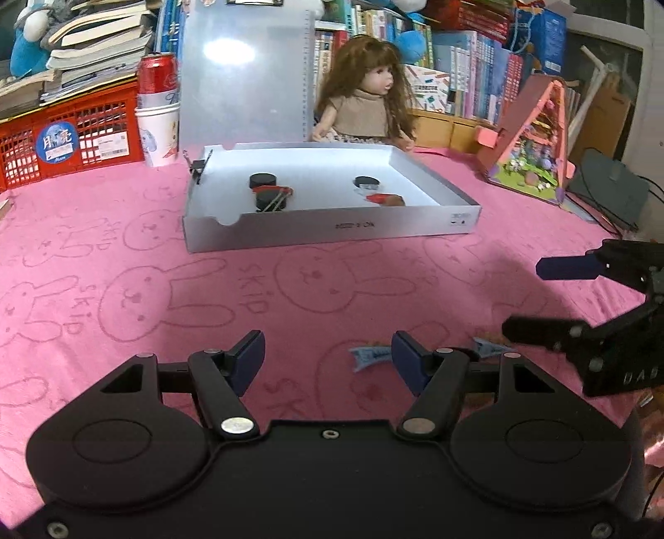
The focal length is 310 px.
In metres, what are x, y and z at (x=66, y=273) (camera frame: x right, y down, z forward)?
(-0.235, 0.011, 0.201)

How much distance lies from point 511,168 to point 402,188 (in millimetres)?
263

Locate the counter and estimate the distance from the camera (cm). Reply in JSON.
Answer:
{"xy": [290, 298], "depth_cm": 21.7}

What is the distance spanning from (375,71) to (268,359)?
459mm

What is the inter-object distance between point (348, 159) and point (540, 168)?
376 mm

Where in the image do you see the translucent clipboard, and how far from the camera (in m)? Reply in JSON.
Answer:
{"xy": [244, 74], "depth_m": 0.426}

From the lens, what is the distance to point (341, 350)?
7.25 inches

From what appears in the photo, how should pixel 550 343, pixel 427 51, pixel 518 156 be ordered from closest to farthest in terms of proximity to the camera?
1. pixel 550 343
2. pixel 518 156
3. pixel 427 51

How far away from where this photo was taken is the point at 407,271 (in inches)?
10.09

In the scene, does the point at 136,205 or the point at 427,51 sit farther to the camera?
the point at 427,51

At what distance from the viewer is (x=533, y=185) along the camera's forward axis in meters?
0.493

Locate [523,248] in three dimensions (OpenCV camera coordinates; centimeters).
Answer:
(23.5, -1.5, 32.4)

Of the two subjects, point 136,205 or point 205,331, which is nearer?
point 205,331

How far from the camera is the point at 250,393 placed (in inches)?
6.01

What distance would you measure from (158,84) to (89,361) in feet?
1.274

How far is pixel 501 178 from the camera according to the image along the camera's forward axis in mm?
503

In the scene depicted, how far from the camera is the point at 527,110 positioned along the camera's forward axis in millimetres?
432

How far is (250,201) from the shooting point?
325 mm

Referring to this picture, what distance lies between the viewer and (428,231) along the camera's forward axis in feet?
1.002
